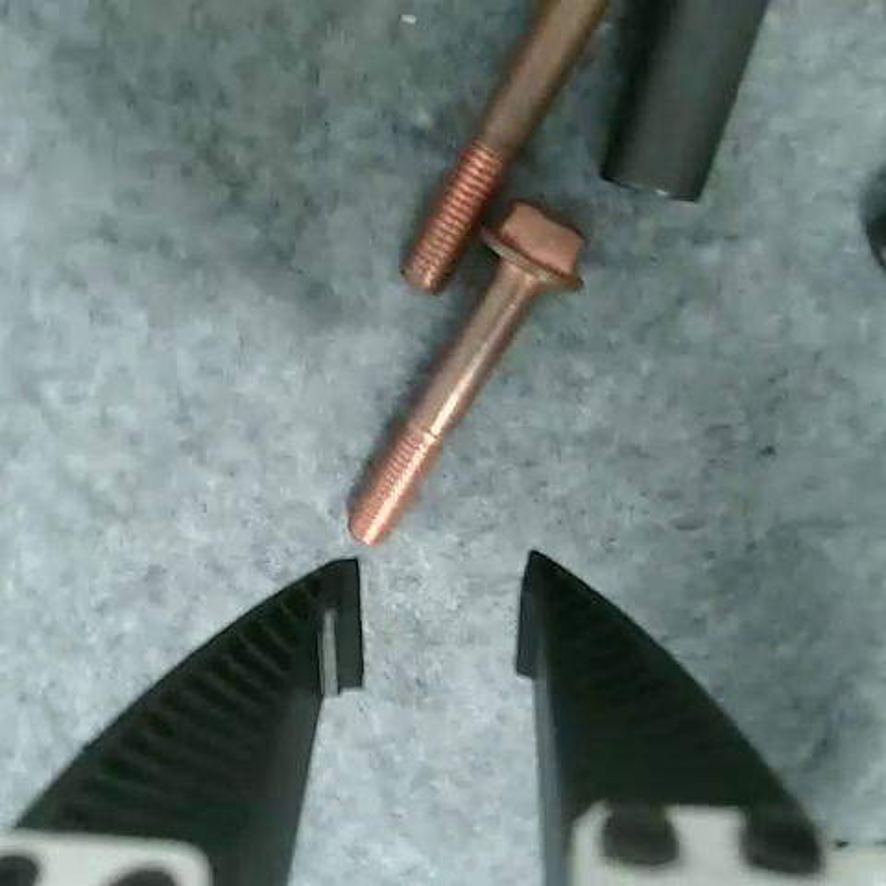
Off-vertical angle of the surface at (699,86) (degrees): 86 deg
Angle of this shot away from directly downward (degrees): 23 deg
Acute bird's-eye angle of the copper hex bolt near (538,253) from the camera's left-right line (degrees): 66 deg
